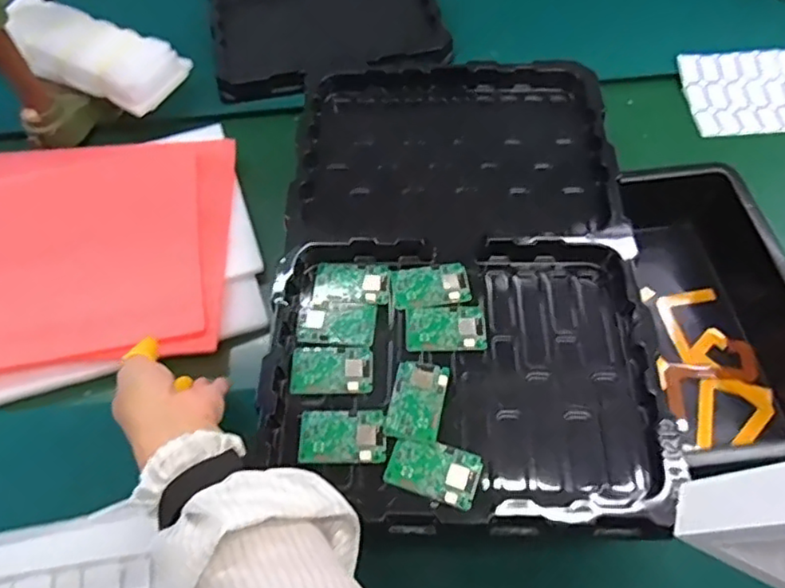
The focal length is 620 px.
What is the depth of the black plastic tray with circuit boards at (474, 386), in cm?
48.7
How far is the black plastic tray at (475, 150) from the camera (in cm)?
61.1
